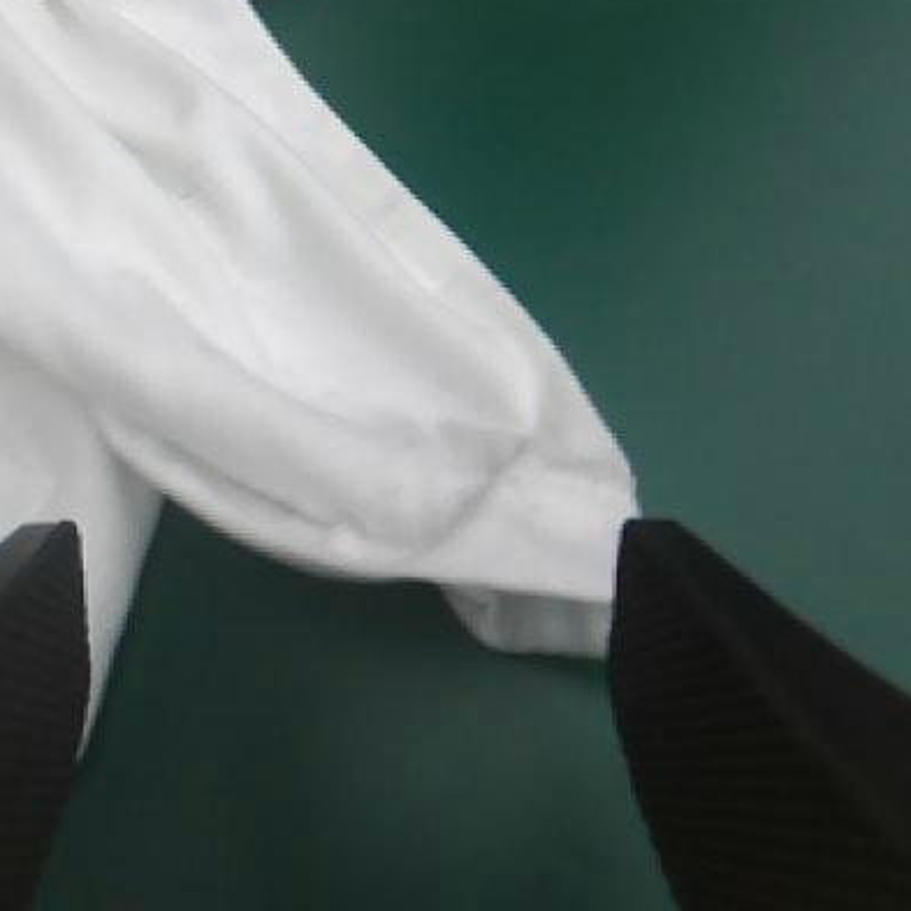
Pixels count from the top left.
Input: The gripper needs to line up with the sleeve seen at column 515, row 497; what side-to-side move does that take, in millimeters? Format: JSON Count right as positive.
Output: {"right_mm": 33}
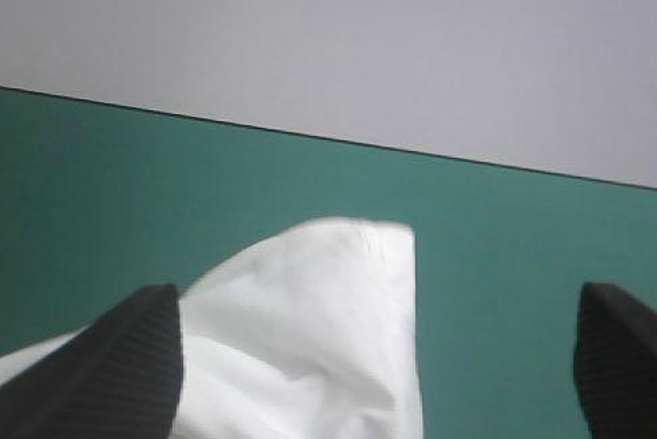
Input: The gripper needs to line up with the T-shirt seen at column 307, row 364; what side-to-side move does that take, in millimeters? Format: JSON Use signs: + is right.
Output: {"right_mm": -26}
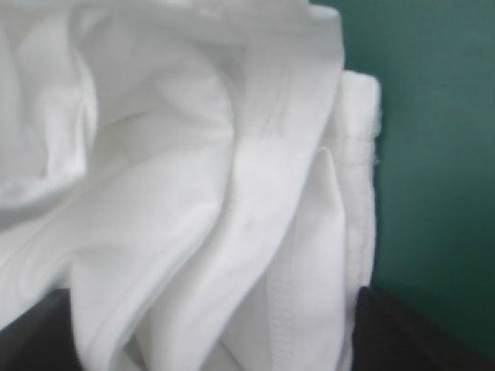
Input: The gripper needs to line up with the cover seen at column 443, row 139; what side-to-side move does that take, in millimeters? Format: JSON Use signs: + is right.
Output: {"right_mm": 56}
